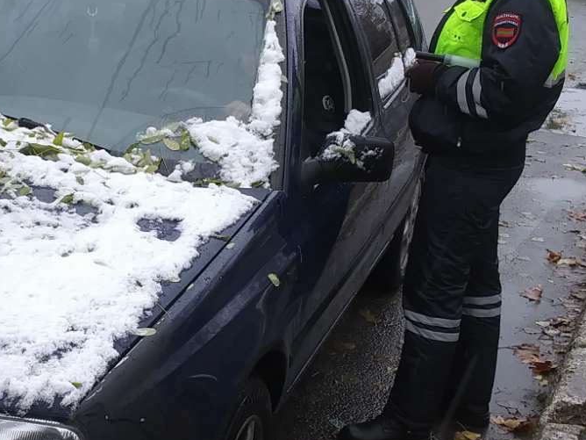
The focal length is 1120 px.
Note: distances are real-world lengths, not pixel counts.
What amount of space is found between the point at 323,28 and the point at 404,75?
86cm

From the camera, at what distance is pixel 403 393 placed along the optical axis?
4.25 metres

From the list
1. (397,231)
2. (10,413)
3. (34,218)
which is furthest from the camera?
(397,231)

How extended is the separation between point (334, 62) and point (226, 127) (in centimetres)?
76

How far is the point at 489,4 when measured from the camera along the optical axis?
3.91 m

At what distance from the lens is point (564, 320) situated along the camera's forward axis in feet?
19.1

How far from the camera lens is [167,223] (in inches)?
121

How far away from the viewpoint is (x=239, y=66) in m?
3.71

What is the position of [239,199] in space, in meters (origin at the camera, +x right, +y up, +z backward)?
(-0.16, 0.06, -3.25)

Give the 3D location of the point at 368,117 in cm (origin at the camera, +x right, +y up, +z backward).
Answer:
(27, 38, -427)

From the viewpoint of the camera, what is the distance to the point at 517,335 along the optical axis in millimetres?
5580

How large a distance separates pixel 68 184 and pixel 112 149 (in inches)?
11.5

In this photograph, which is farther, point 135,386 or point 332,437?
point 332,437

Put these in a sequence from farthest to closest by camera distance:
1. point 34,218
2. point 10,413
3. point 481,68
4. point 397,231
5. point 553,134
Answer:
point 553,134 > point 397,231 > point 481,68 > point 34,218 > point 10,413

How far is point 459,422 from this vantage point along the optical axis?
4.60m

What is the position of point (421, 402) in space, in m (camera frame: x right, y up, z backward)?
(0.47, -0.67, -4.23)

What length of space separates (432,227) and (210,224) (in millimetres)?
1318

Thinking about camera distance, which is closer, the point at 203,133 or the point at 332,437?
the point at 203,133

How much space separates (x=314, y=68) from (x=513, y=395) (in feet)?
6.10

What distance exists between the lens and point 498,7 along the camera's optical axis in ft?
12.7

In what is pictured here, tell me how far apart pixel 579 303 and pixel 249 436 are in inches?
131

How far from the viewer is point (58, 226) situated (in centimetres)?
302

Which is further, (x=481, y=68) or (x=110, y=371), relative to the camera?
(x=481, y=68)
